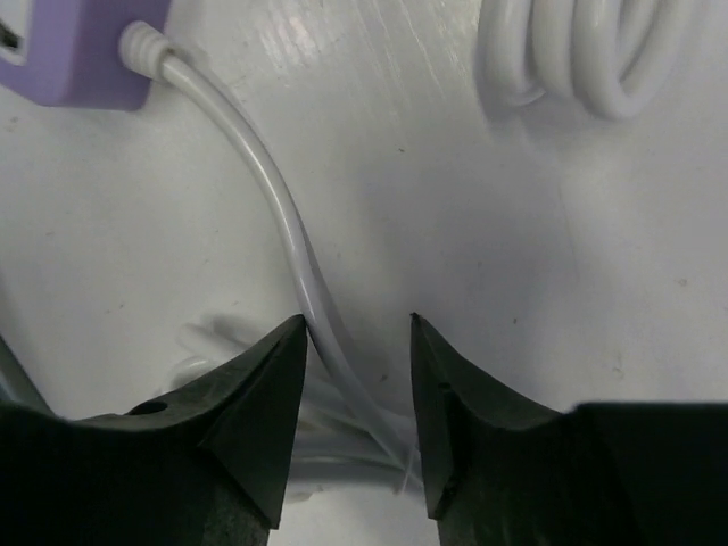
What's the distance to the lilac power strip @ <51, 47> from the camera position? 11.9 centimeters.
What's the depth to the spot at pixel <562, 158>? 12.7 centimeters.
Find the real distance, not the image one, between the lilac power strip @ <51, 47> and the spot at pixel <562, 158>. 14.3 centimeters.
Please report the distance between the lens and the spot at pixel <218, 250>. 16.2 centimeters.
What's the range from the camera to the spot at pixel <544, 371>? 14.8 centimeters.
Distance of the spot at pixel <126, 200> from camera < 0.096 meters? No.
